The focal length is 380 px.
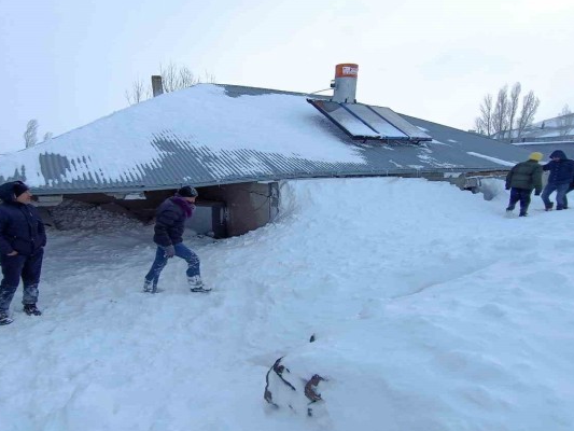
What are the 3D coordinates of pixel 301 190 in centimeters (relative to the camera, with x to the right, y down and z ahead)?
(29, -57, 853)

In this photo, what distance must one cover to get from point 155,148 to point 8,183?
389 cm

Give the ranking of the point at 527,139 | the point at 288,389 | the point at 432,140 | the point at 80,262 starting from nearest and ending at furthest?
1. the point at 288,389
2. the point at 80,262
3. the point at 432,140
4. the point at 527,139

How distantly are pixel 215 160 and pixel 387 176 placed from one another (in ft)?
14.6

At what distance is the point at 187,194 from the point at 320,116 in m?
8.25

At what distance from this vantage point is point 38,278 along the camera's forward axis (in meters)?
4.89

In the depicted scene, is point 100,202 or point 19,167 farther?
point 100,202

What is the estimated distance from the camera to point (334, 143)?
1092cm

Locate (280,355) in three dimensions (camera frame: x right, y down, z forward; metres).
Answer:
(-0.08, 1.46, 3.94)

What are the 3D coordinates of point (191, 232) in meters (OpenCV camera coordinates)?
(-2.61, 0.45, 9.98)

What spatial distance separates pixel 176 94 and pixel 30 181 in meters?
6.15

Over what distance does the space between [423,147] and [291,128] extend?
4563mm

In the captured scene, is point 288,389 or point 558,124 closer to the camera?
point 288,389

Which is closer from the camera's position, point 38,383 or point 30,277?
point 38,383

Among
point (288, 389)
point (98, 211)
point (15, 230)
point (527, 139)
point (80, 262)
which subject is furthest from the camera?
point (527, 139)

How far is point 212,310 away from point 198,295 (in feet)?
1.95

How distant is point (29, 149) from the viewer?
23.4ft

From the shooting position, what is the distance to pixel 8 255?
4.40 m

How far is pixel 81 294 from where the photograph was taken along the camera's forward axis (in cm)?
561

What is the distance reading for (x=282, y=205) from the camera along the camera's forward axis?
8.56m

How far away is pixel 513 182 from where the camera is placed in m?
8.88

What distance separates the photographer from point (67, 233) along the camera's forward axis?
30.4ft

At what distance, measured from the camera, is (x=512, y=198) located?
9.14 meters
